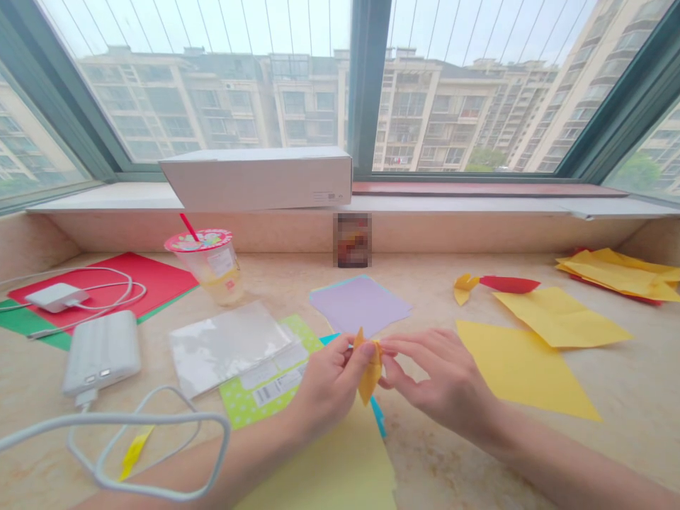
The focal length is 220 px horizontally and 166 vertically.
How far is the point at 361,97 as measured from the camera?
0.571m

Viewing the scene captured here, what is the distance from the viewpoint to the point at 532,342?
35.7 cm

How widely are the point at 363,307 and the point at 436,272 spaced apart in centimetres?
23.3

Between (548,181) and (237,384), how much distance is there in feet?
3.599

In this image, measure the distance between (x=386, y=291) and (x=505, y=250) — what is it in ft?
1.397

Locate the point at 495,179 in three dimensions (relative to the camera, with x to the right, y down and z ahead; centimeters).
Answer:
(52.2, -33.7, 73.3)

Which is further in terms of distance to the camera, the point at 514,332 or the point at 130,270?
the point at 130,270

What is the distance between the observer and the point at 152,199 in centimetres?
57.7

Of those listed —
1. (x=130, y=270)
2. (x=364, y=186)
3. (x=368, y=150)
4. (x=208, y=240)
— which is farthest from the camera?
(x=364, y=186)

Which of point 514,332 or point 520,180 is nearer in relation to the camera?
point 514,332

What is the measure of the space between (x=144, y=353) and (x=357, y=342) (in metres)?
0.325

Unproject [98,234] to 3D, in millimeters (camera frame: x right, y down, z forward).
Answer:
(-598, -68, 564)

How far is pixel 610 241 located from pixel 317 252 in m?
0.824

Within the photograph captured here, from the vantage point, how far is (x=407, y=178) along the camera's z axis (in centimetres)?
73.1

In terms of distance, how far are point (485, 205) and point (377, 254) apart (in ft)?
1.054

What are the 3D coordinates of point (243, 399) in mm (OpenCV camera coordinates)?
(-120, 239, 288)

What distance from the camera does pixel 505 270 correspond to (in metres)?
0.545

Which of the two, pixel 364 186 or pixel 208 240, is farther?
pixel 364 186

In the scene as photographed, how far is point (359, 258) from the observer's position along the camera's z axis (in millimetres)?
537

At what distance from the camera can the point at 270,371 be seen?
12.54 inches

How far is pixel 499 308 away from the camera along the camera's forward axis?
0.422 meters

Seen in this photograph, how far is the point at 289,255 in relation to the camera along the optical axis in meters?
0.608

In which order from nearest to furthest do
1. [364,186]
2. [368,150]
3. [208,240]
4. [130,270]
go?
[208,240], [130,270], [368,150], [364,186]
